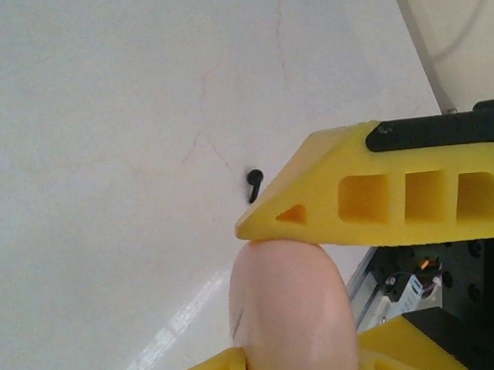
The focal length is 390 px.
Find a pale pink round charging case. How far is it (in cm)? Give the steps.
Pixel: (289, 306)
Opposite edges: (245, 354), (355, 327)
Span in pixels = √((355 − 245)² + (354 − 327)²) = 113 px
True span ≈ 2.3 cm
Depth = focal length × true span ÷ span in pixels = 390 × 2.3 ÷ 113 = 7.9 cm
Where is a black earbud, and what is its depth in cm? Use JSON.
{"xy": [254, 181], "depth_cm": 35.9}
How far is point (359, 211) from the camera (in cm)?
9.0
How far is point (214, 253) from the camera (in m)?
0.331
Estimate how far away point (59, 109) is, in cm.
25.7
